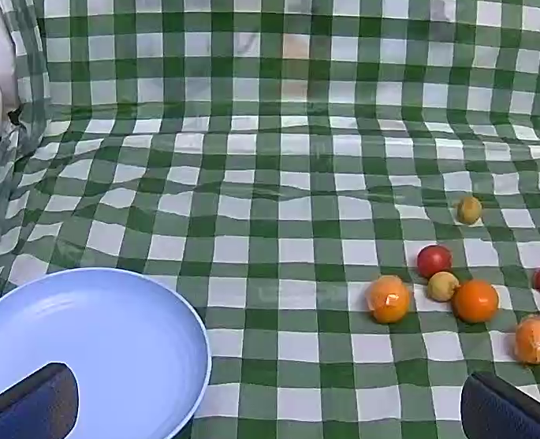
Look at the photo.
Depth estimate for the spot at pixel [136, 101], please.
0.720 m

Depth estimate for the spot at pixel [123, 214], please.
0.569 m

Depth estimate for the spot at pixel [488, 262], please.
0.529 m

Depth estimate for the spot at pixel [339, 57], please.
0.690 m

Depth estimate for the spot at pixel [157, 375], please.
0.428 m

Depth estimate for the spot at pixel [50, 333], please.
0.455 m

